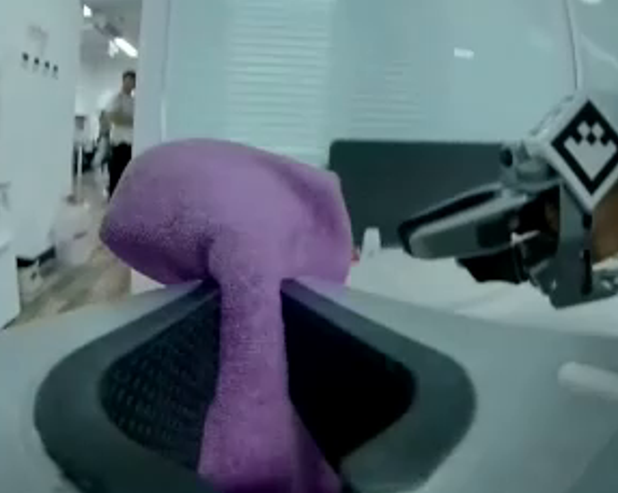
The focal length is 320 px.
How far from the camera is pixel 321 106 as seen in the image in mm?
694

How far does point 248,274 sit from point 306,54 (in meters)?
0.69

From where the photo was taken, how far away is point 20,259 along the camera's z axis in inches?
62.12

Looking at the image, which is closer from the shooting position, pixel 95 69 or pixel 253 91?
pixel 253 91

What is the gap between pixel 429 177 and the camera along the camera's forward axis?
2.485 ft

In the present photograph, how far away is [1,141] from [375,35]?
1.86 meters

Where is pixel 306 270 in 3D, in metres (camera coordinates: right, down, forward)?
(-0.001, 0.008, 0.121)

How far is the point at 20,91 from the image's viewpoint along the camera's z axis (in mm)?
1342

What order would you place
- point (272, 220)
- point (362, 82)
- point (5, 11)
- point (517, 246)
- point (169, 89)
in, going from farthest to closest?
1. point (5, 11)
2. point (362, 82)
3. point (169, 89)
4. point (517, 246)
5. point (272, 220)

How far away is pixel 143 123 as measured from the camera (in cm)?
58.9

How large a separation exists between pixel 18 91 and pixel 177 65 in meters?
1.68

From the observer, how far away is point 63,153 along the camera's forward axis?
206.2 cm

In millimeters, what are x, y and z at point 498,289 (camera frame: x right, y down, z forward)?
(325, 89, 569)

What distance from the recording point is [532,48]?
0.78 m

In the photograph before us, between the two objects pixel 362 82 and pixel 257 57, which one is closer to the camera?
pixel 257 57

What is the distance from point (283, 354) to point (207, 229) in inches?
1.82

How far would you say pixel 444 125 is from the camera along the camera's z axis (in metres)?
0.78

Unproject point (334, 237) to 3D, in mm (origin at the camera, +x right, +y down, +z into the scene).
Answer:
(10, -3, 132)

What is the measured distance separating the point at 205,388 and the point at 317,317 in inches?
1.68

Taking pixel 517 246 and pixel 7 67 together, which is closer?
pixel 517 246

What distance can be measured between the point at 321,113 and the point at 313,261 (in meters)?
0.65

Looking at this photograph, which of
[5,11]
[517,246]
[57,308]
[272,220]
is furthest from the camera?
[57,308]

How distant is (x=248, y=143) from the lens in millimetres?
686
